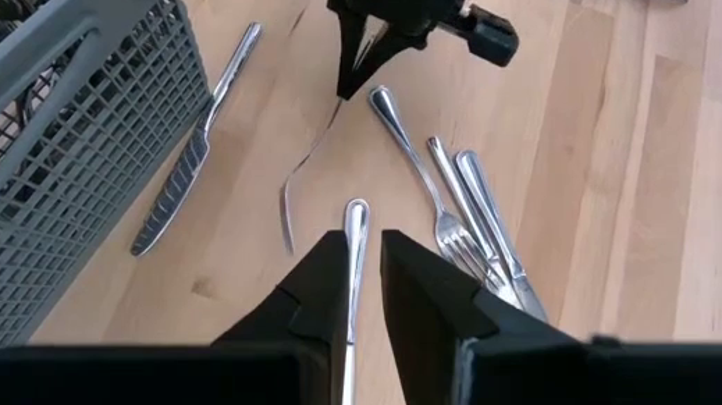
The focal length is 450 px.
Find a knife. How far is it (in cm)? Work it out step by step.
Pixel: (199, 139)
Edges: (141, 253), (261, 28)
Size in the image = √((261 - 141)² + (253 - 28)²) = 255 px
Real size ≈ 21.7 cm
Distance from the camera = focal length × real size / size in the image = 450 × 21.7 / 255 = 38.3 cm
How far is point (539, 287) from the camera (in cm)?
36.3
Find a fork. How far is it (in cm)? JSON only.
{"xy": [285, 208], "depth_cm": 36.5}
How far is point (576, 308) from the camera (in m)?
0.361
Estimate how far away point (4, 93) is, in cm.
17.8
